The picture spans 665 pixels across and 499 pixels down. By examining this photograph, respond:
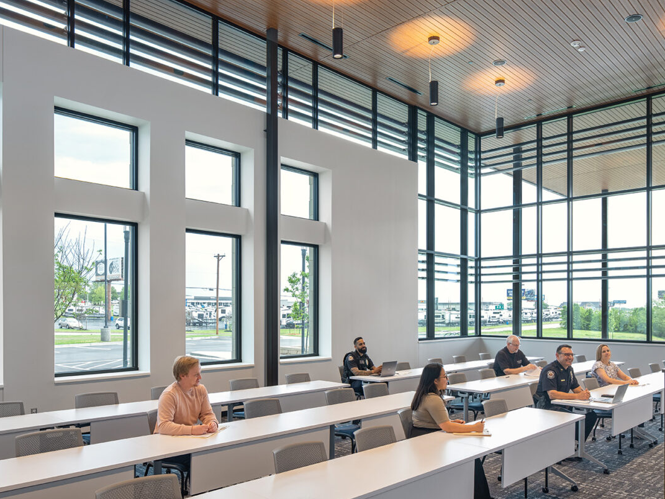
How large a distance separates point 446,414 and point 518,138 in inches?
416

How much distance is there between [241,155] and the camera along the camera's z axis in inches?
375

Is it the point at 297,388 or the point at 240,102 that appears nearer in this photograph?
the point at 297,388

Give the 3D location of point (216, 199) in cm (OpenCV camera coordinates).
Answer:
(-175, -77, 925)

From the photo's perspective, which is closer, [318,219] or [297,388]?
[297,388]

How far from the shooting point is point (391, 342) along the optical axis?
38.2ft

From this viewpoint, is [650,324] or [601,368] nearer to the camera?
[601,368]

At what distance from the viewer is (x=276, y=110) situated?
31.1ft

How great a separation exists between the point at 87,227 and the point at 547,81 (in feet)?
27.4

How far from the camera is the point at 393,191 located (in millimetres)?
11857

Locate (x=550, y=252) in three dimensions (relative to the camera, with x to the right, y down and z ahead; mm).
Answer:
(4798, 59, 13388)

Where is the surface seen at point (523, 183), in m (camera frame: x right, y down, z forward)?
(4.37, -1.51, 13.88)

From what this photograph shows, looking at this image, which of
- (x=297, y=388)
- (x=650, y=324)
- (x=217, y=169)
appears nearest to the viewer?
(x=297, y=388)

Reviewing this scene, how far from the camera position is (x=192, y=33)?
887 cm

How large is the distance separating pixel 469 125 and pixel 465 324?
4.59 m

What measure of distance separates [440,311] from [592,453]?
263 inches

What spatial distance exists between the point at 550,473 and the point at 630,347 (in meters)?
7.23

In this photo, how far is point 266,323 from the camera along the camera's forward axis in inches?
365

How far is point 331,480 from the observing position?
11.2ft

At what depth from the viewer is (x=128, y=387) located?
7.76m

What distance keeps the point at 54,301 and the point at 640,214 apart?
1074 centimetres

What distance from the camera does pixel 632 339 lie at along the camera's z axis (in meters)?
12.2

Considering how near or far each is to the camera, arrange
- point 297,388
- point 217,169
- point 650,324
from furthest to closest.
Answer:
point 650,324 → point 217,169 → point 297,388
